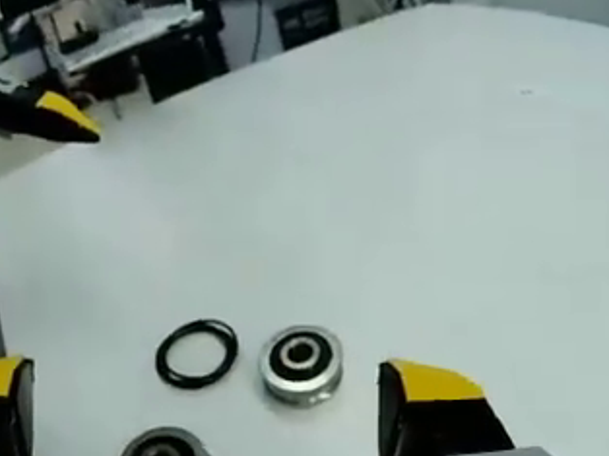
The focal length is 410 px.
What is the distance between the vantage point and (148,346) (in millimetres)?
232

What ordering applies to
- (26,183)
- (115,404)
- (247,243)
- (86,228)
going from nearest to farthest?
(115,404)
(247,243)
(86,228)
(26,183)

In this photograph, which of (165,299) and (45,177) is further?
(45,177)

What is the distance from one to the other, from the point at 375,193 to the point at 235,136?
0.655 feet

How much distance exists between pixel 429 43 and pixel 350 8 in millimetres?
1508

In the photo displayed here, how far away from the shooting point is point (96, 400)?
199 millimetres

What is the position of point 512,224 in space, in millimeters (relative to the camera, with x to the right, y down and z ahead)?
(157, 3, 279)

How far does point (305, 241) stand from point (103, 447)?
0.626 ft

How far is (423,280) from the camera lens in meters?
0.25

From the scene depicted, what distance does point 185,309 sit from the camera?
0.26m

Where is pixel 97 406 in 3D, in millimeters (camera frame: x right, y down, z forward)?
(-108, 106, 196)

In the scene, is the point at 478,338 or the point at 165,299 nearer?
the point at 478,338

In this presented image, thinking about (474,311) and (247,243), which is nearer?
(474,311)

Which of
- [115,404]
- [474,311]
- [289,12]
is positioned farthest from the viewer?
[289,12]

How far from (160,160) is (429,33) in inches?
23.12

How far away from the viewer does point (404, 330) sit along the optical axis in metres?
0.23

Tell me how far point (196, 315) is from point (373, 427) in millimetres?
131

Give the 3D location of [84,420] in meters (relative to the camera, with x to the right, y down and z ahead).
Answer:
(-0.113, 0.113, 0.188)

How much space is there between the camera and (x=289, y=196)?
0.35m

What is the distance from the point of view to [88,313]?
0.836 feet

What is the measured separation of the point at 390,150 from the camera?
15.12 inches

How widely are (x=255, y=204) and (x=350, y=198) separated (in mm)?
80

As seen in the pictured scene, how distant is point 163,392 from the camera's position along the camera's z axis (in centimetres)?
20.5
